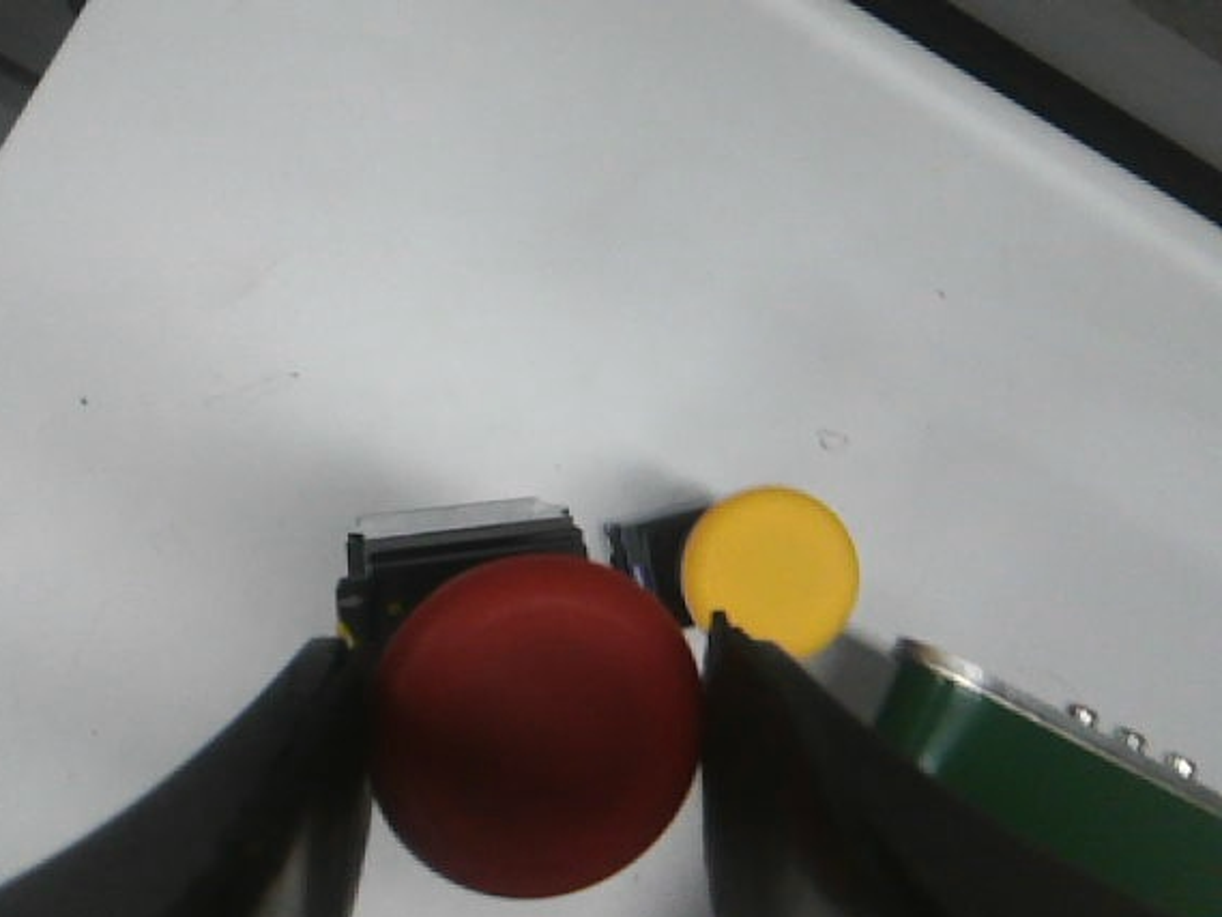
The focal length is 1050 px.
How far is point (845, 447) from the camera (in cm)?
30.0
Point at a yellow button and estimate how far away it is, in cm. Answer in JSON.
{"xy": [772, 559], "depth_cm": 21.7}
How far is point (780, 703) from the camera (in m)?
0.103
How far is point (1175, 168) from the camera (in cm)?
31.7
